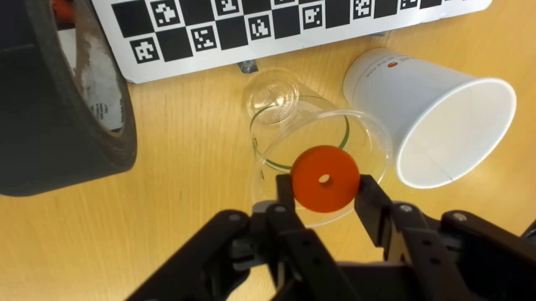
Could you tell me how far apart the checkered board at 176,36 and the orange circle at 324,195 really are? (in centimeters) roughly 14.1 centimeters
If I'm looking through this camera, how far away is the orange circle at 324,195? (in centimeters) roughly 16.0 centimeters
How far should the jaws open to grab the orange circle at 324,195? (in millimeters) roughly 36 millimeters
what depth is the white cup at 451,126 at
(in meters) roughly 0.245 meters
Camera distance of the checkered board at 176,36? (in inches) roughly 8.0 inches
